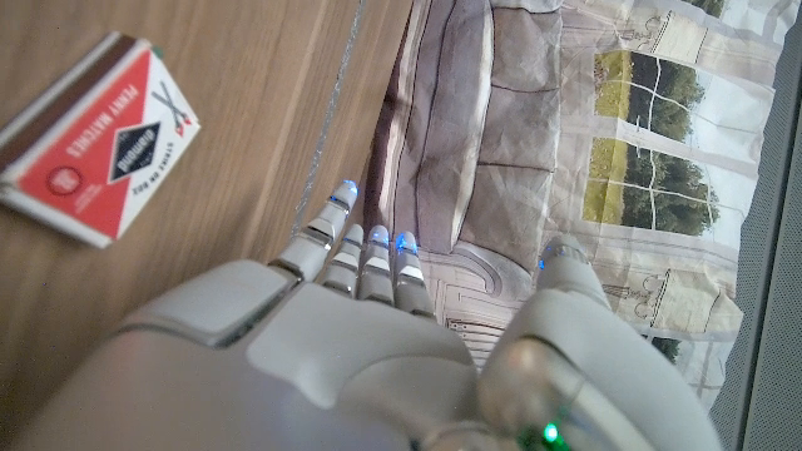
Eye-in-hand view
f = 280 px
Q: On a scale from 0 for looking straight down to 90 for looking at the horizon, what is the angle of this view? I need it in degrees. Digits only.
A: 89
